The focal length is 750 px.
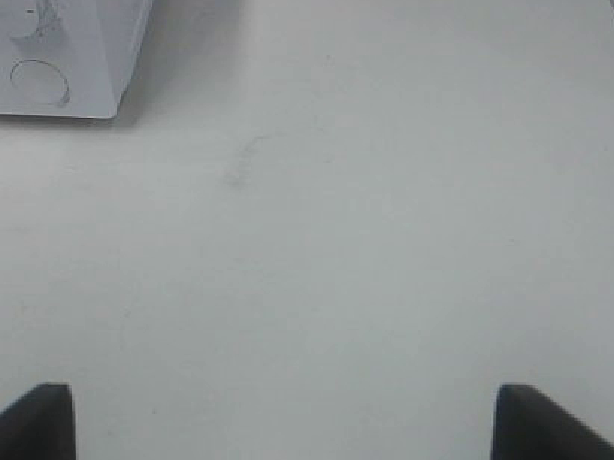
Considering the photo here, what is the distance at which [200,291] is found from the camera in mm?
439

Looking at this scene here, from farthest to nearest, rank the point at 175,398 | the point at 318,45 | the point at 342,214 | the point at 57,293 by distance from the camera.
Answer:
the point at 318,45, the point at 342,214, the point at 57,293, the point at 175,398

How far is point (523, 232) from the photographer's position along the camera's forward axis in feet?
1.59

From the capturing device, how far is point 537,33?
2.080 feet

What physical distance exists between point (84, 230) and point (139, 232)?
3.5 cm

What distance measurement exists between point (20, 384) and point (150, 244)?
0.375 feet

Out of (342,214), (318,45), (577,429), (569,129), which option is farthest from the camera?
(318,45)

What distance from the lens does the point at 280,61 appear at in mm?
594

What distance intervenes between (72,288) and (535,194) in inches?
12.02

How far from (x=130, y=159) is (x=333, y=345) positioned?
201 millimetres

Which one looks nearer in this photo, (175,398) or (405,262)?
(175,398)

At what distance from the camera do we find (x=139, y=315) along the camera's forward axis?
1.400ft

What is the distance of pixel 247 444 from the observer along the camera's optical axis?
1.238ft

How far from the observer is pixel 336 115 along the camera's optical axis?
55.3 cm

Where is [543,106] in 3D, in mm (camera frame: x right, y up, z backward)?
(177, 92, -570)

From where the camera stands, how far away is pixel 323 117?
0.55 m

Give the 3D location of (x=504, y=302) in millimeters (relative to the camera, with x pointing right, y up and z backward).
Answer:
(116, -43, -444)

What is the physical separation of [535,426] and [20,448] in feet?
0.23

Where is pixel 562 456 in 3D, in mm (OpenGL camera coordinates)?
(33, -29, -97)

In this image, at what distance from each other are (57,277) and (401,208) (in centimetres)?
22.1

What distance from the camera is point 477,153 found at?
1.747 feet

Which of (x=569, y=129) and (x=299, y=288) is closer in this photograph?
(x=299, y=288)

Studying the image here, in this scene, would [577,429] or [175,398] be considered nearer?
[577,429]
